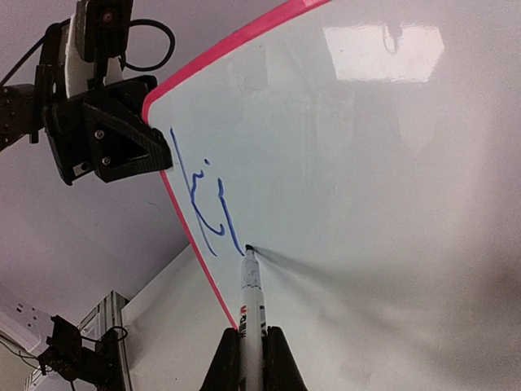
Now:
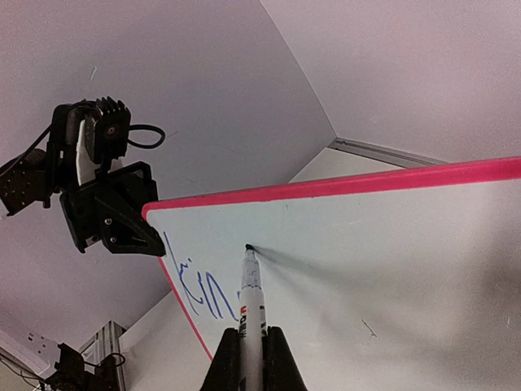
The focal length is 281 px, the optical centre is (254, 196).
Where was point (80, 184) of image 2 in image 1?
[69, 97]
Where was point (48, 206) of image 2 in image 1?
[36, 141]
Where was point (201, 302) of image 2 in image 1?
[221, 232]
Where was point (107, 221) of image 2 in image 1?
[97, 134]
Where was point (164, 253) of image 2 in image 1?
[169, 165]
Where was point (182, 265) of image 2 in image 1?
[195, 176]
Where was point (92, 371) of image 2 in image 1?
[92, 348]
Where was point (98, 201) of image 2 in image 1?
[87, 108]
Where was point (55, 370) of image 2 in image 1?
[47, 346]
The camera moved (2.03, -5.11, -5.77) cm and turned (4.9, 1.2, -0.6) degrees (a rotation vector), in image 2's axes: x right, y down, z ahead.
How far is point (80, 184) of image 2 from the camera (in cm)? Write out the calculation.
Match in image 1: (69, 97)
Lens distortion: too large to triangulate
Depth ≈ 23.4 cm
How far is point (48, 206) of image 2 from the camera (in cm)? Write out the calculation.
Match in image 1: (36, 141)
Lens distortion: too large to triangulate
Depth ≈ 26.9 cm
